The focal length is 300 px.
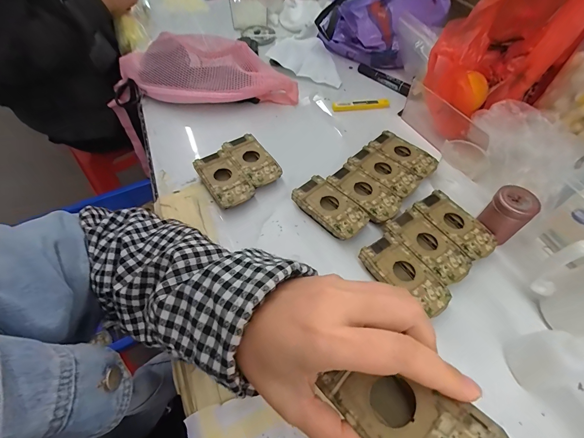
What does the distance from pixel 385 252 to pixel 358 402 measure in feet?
0.64

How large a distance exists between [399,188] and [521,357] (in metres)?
0.22

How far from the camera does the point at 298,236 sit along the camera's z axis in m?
0.38

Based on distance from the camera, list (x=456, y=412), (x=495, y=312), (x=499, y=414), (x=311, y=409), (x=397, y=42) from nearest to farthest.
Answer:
(x=456, y=412) → (x=311, y=409) → (x=499, y=414) → (x=495, y=312) → (x=397, y=42)

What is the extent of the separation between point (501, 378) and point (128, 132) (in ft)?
2.77

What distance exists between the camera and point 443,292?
0.31 meters

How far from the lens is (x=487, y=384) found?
287mm

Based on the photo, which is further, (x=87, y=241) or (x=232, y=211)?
(x=232, y=211)

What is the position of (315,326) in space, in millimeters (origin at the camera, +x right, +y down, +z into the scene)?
(12, 55, 152)

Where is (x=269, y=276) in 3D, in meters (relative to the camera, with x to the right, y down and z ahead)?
(-0.014, 0.036, 0.184)

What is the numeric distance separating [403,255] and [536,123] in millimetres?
241

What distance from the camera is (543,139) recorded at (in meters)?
0.36

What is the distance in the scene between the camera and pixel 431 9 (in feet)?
1.82

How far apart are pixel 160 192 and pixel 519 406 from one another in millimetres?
472

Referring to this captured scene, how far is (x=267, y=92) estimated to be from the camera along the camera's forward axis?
51.9cm

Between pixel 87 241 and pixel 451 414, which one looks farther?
pixel 87 241

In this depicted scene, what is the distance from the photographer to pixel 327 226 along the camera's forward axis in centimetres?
36.4

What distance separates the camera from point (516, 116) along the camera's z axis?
0.39m

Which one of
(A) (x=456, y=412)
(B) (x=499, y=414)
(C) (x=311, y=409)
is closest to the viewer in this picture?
(A) (x=456, y=412)

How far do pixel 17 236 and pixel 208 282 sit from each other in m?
0.16

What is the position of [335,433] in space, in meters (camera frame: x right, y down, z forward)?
(0.023, 0.116, 0.161)

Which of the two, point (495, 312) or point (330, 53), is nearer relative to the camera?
point (495, 312)

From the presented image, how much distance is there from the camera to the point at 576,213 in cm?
33.3
